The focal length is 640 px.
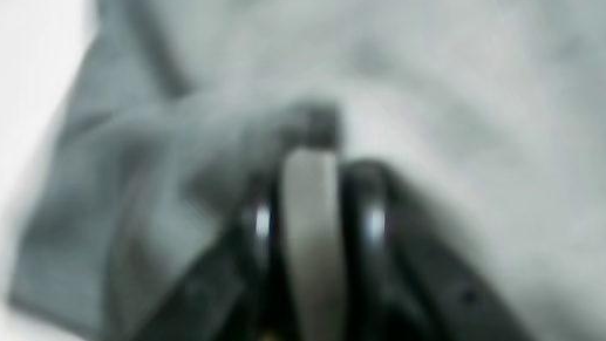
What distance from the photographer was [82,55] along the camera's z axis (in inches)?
8.96

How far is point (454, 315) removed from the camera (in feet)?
0.246

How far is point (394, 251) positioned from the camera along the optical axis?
91mm

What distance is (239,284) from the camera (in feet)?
0.282

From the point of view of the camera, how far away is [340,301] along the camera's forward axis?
9.5cm

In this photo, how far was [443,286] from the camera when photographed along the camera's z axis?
81 millimetres

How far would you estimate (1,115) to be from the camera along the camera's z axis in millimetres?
225
